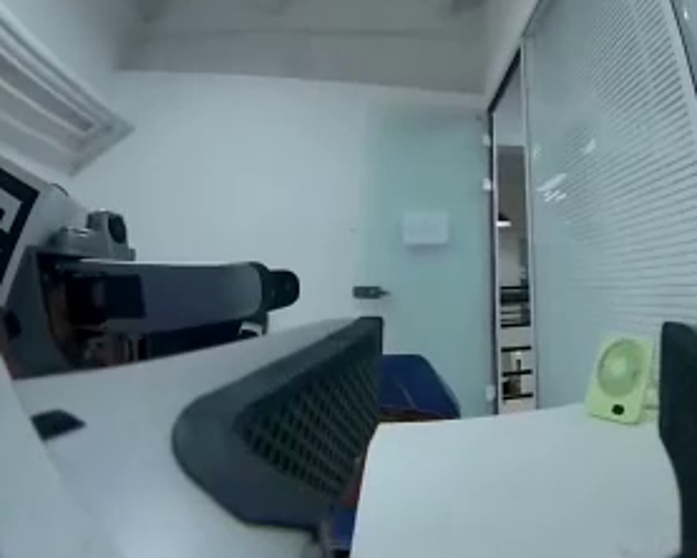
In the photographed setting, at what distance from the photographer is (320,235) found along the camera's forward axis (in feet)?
8.112

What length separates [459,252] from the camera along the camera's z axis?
233.2 cm

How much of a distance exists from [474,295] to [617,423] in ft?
5.832

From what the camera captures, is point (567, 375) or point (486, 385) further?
point (486, 385)

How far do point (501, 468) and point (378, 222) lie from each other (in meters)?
1.984

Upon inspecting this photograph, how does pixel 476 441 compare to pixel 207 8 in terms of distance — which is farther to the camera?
pixel 207 8

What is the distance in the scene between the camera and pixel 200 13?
2738mm

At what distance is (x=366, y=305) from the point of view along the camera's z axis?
7.965 feet

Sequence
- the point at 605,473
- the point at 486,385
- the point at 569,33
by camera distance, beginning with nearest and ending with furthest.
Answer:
1. the point at 605,473
2. the point at 569,33
3. the point at 486,385

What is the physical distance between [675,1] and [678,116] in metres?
0.274

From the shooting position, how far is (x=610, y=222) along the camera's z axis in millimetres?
852

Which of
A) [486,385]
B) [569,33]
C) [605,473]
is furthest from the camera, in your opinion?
[486,385]

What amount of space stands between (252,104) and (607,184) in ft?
7.926

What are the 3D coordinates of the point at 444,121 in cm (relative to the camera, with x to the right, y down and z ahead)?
(59.8, -104.0, 238.0)

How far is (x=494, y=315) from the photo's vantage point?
90.66 inches

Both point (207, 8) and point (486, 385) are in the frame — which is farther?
point (207, 8)

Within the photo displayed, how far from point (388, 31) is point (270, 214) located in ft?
5.230

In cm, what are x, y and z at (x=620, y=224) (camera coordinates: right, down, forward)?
(67.8, -10.0, 80.7)

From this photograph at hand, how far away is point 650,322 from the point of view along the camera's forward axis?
27.82 inches

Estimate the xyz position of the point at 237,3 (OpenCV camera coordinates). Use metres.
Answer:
(-1.076, -2.064, 2.706)

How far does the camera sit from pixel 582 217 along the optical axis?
39.93 inches

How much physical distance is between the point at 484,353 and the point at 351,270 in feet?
3.108

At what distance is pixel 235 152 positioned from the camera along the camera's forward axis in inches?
101.42
